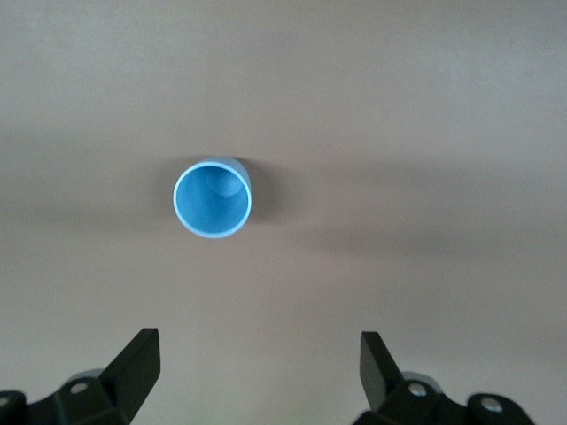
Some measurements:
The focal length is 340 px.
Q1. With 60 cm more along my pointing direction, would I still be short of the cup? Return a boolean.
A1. False

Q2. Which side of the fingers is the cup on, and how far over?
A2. Left: 8 cm

